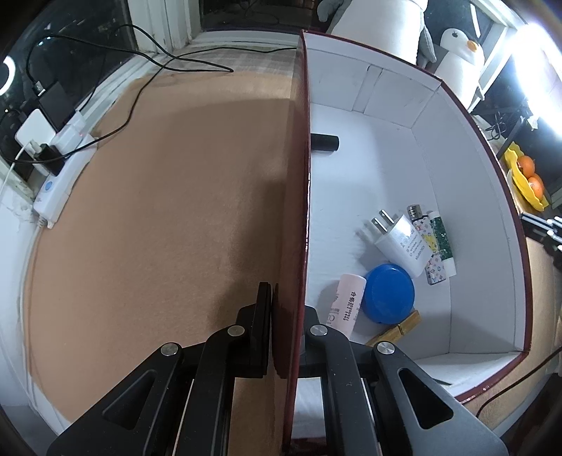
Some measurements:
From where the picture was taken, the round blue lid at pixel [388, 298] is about 14.7cm away.
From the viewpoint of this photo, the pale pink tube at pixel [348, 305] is 13.8cm away.
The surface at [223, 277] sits 15.8cm from the camera.
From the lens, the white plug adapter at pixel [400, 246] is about 15.5cm away.
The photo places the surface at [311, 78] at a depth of 21.0cm.
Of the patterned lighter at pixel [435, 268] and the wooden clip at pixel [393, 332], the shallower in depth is the wooden clip.
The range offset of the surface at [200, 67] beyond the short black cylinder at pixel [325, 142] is 7.5cm.
